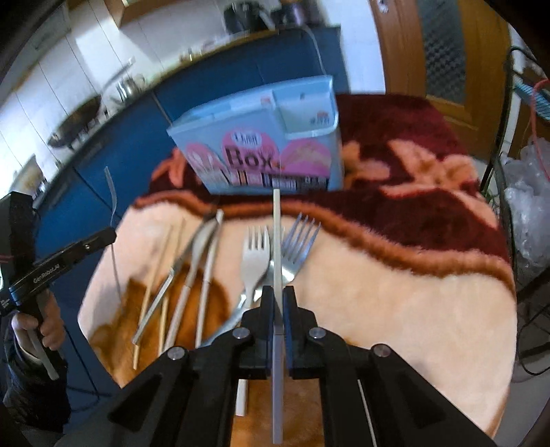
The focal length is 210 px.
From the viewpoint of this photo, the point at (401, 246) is 15.3 centimeters away.
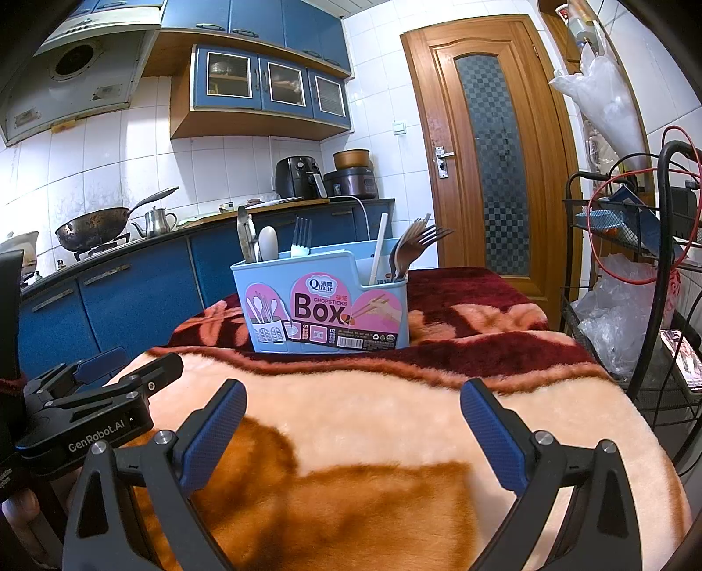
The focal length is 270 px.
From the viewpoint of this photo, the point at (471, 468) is 12.3 centimeters away.
